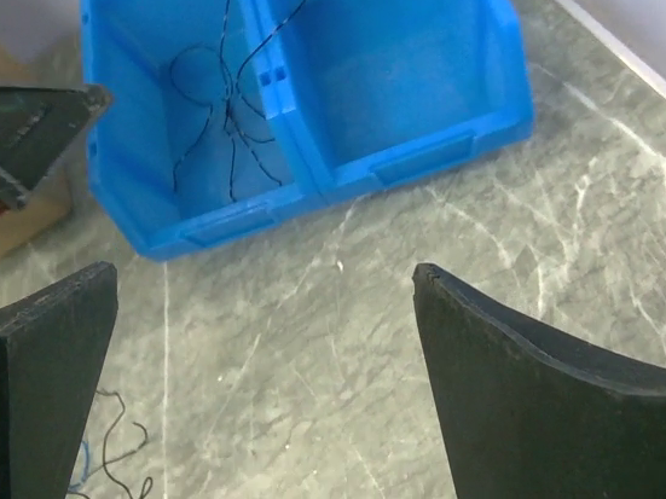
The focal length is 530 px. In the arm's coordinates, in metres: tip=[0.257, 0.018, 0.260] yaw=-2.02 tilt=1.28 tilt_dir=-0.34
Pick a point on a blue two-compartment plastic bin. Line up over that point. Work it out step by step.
Blue two-compartment plastic bin: at (383, 85)
Where the gripper would land: (403, 360)
Gap right in the image ≈ 0.004 m
Gap up in the image ≈ 0.227 m
Image right, in the arm's axes = (cos(yaw), sin(yaw)) = (cos(-2.02), sin(-2.02)) = (-0.434, -0.901)
Image up, in the arm's axes = (-sin(yaw), cos(yaw)) = (0.901, -0.434)
Move = gap right × image right + gap up × image up = 0.004 × (-0.434, -0.901) + 0.227 × (0.901, -0.434) = (0.203, -0.102) m
Target = tip + move = (0.257, 0.018) + (0.203, -0.102) = (0.460, -0.084) m
Distance to move = √(0.203² + (-0.102)²) = 0.227 m
Lined up before the move (within 0.02 m)? 0.227 ≥ 0.02, so no
